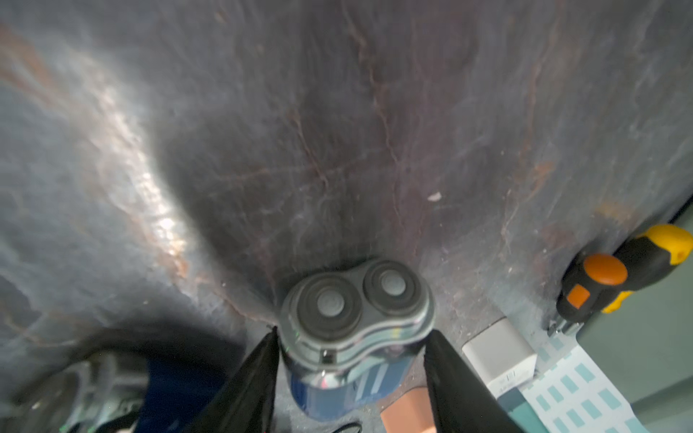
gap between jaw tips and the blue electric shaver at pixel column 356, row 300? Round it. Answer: 3 centimetres.
